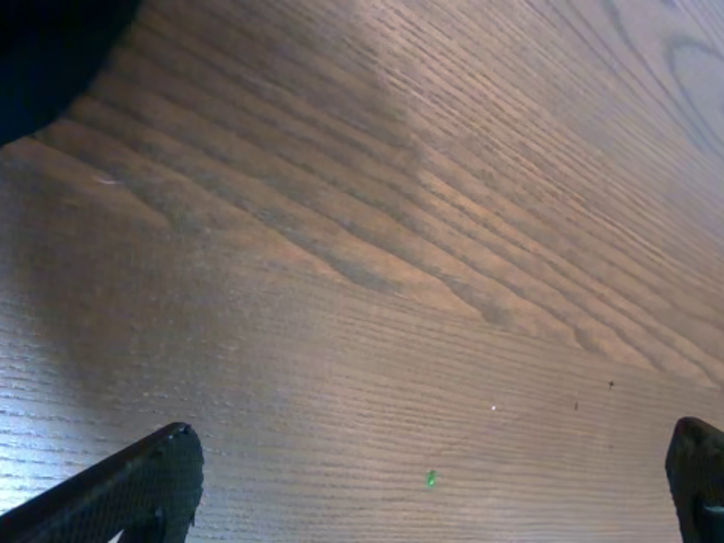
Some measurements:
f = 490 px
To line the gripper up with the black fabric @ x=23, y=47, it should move 11.8 cm left and 6.9 cm up.
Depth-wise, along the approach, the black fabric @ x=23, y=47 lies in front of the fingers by 8.7 cm.
